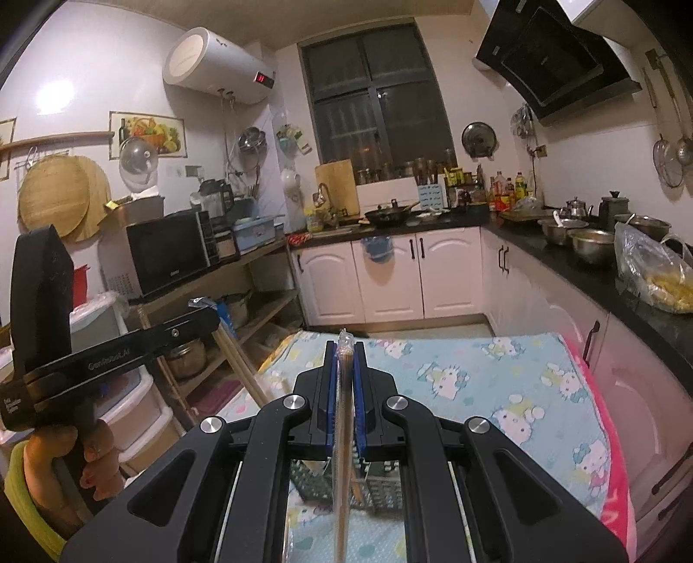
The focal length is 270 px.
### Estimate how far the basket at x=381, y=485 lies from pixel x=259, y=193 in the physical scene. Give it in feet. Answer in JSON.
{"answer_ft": 6.8}

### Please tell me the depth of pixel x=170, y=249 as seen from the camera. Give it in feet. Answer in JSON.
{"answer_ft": 2.9}

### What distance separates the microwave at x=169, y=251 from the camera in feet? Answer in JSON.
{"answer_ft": 2.8}

